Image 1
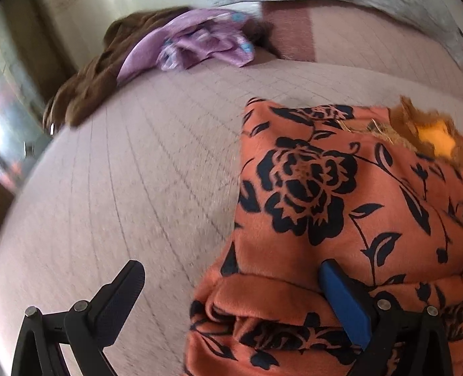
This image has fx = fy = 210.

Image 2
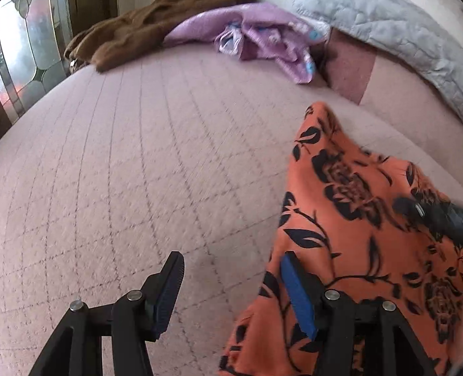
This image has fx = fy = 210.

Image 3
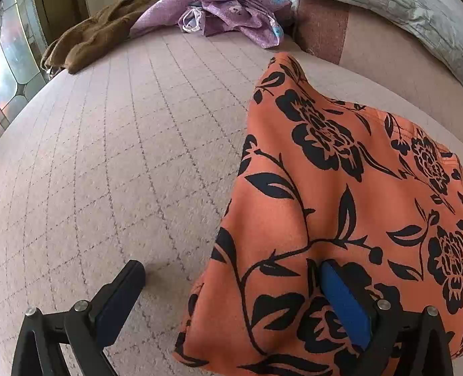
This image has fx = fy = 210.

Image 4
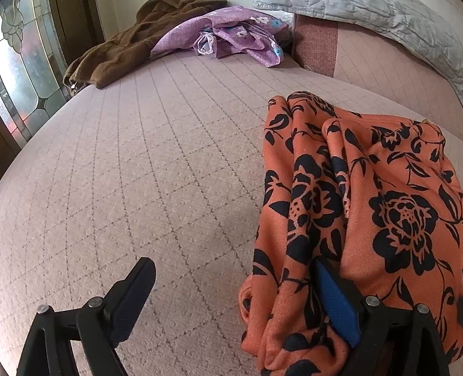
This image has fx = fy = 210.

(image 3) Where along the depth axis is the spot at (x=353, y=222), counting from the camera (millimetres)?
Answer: approx. 98 mm
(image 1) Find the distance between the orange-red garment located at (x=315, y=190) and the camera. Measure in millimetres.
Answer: approx. 105 mm
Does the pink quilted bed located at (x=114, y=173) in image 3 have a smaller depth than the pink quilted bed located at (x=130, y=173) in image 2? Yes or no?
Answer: yes
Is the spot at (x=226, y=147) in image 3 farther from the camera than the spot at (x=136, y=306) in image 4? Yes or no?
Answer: yes
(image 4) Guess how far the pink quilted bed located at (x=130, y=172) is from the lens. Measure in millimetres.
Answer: approx. 177 mm
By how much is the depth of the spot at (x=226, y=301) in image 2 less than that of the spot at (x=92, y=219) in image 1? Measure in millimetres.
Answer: 46 mm
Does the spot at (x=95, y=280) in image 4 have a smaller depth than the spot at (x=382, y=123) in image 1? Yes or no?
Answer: yes
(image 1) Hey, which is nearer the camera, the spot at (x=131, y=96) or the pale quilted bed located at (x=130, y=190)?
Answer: the pale quilted bed located at (x=130, y=190)
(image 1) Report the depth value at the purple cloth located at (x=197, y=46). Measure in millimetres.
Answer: approx. 282 mm
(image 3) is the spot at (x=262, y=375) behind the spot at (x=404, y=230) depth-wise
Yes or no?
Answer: no
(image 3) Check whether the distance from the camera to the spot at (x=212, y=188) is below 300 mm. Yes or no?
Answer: yes
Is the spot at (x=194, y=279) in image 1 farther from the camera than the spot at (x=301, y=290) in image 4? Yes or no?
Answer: yes
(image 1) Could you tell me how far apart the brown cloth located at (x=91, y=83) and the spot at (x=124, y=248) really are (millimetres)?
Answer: approx. 398 mm
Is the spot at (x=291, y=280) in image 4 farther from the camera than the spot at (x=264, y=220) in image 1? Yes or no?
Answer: no
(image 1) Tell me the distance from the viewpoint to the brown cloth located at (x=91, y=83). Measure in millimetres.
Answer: approx. 319 mm
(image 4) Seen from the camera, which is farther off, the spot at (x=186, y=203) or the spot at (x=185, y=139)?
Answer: the spot at (x=185, y=139)
